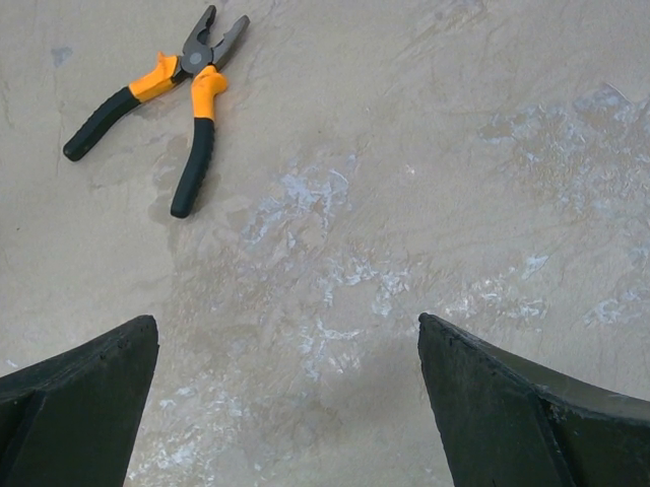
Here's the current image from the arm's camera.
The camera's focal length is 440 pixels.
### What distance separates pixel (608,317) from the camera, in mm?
Approximately 213 millimeters.

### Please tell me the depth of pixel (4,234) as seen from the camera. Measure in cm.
Approximately 27 centimeters.

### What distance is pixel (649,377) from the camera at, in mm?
Approximately 205 millimeters.

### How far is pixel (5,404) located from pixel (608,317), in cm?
Approximately 23 centimeters.

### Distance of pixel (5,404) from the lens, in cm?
Approximately 7 centimeters.

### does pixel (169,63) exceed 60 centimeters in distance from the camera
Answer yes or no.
No.

